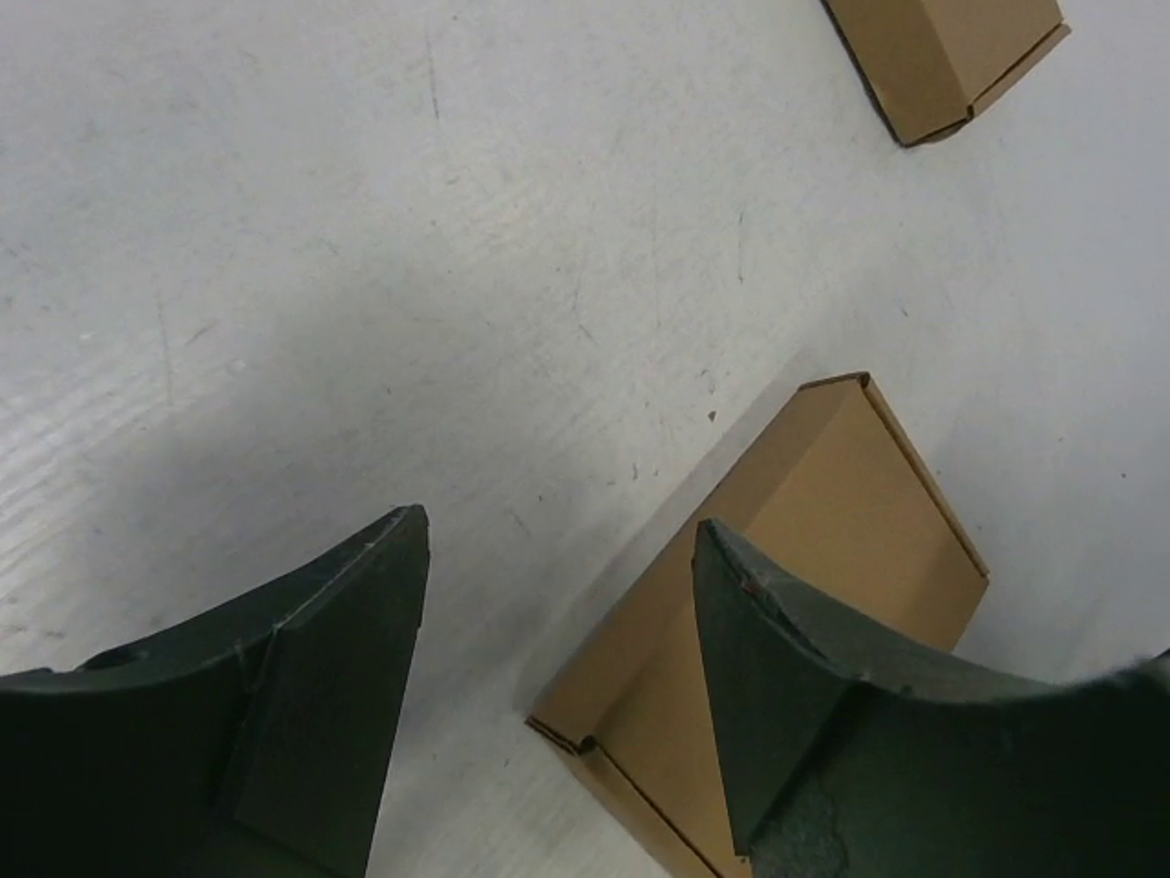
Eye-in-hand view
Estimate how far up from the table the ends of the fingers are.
The drop is 1.2 inches.
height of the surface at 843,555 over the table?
It's 1.0 inches up.
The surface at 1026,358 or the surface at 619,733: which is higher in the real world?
It's the surface at 619,733.
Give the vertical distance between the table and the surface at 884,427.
It's 1.0 inches up.
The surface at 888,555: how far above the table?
It's 1.0 inches up.
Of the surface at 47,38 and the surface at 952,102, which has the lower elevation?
The surface at 47,38 is lower.
